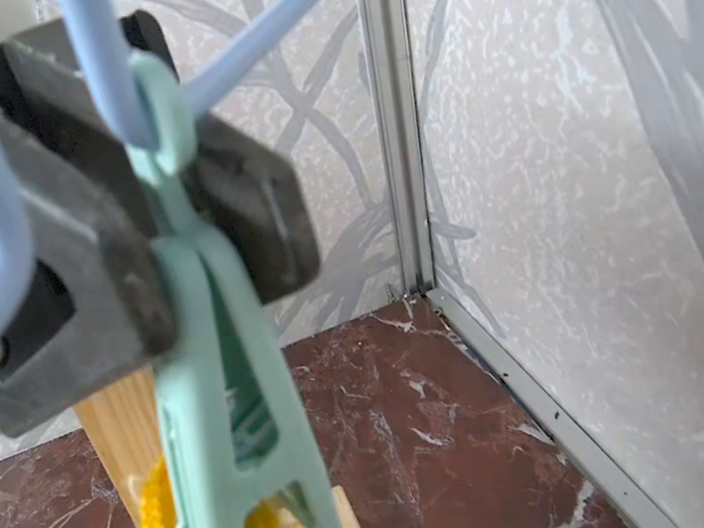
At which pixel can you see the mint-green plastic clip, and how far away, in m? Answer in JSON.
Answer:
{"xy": [222, 359], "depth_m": 0.073}

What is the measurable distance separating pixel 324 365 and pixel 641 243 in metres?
0.318

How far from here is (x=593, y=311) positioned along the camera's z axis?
49.4 centimetres

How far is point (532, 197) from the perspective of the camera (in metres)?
0.517

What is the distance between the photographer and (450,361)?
2.019ft

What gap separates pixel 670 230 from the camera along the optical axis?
0.401m

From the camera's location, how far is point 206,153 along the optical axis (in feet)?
0.228

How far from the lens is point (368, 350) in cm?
64.9

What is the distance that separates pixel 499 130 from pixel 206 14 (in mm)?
281

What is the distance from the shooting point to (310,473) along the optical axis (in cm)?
8.9

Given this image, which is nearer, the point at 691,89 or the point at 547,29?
the point at 691,89

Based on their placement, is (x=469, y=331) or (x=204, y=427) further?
(x=469, y=331)

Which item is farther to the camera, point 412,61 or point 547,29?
point 412,61

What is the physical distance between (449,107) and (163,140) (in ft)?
1.780

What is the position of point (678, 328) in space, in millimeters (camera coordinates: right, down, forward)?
(194, 39, 422)

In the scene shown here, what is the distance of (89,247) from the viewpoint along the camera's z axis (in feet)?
0.189

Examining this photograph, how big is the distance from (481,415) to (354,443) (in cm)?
11.3

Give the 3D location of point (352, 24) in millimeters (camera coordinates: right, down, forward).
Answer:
(-7, -216, 613)
